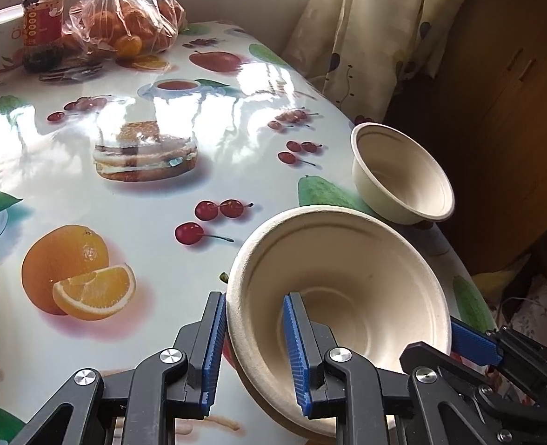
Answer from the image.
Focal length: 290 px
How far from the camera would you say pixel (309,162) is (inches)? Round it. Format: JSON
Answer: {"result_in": 12}
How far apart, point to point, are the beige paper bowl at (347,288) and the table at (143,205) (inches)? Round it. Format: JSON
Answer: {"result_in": 6}
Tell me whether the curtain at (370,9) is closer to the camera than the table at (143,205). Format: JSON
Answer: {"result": false}
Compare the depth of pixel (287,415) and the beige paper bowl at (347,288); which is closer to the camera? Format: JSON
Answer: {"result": "pixel (287,415)"}
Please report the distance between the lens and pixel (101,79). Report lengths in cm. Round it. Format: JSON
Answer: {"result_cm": 28}
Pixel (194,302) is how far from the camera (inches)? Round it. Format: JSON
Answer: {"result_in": 7}
